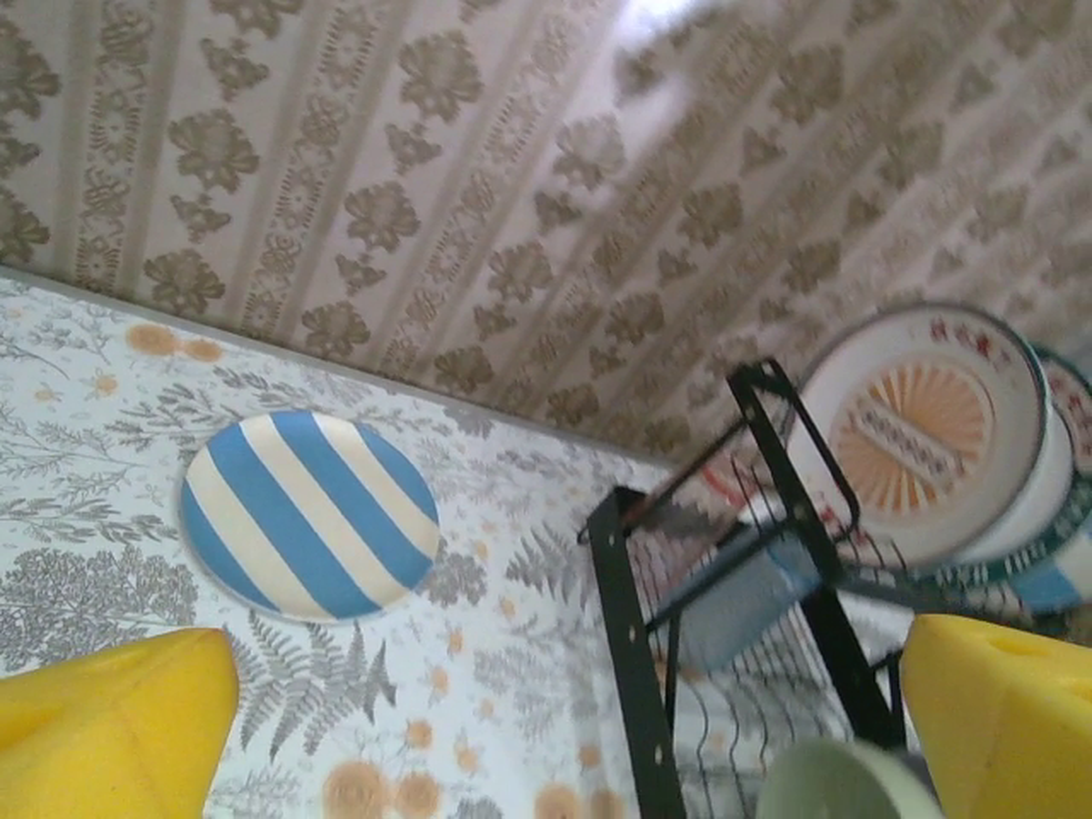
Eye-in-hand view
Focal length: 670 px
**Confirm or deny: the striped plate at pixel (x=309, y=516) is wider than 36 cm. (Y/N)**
N

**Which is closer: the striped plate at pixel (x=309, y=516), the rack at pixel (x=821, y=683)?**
striped plate

